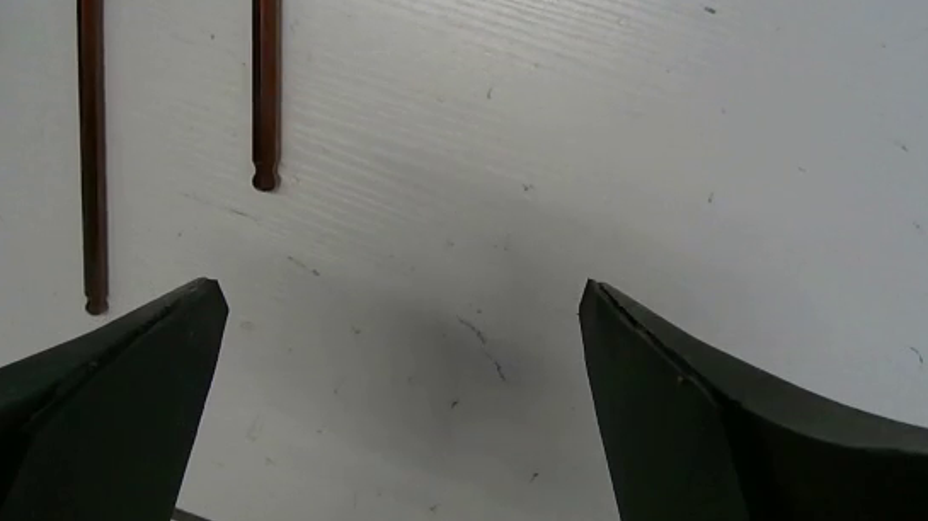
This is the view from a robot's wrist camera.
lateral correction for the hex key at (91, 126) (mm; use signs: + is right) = -139
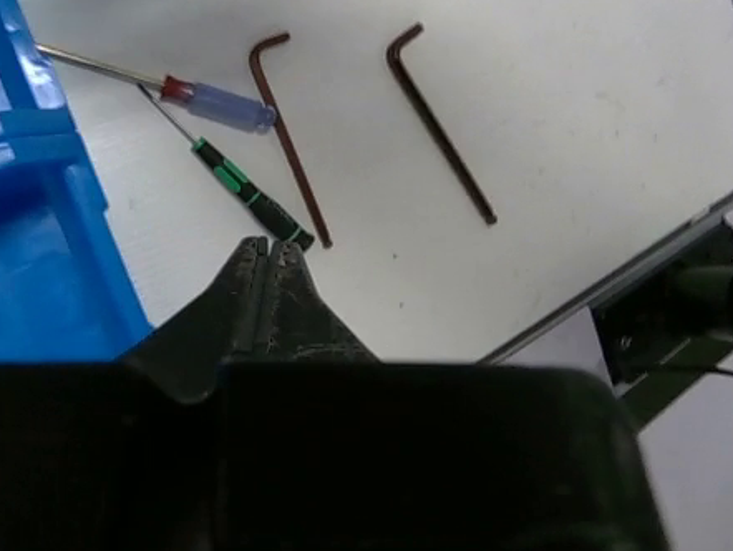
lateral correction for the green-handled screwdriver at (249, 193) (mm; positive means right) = -24
